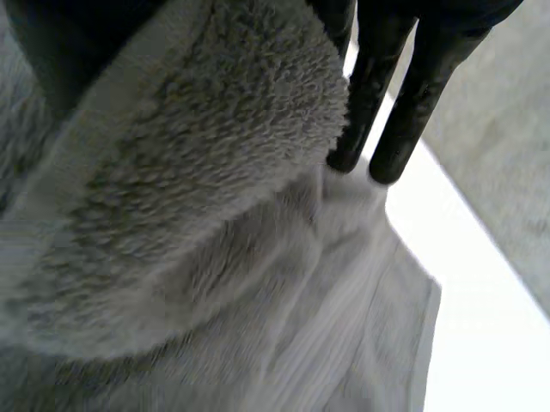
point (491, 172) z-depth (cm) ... 61.5
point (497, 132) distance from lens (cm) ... 60.9
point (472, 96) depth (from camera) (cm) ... 63.7
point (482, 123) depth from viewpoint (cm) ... 62.5
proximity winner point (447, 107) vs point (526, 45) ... point (526, 45)
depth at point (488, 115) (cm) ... 61.8
